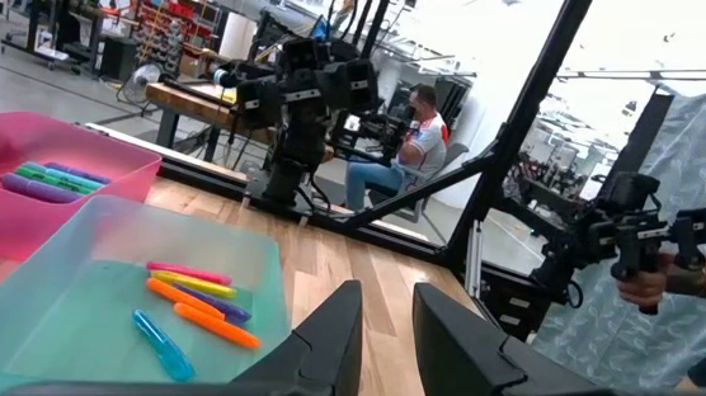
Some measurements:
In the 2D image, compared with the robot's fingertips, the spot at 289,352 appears lower.
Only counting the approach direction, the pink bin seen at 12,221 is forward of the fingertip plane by 24 centimetres.
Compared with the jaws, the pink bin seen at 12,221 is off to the left.
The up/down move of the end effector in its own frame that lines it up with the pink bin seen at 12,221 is 6 centimetres down.
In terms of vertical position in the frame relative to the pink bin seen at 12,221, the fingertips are further down.
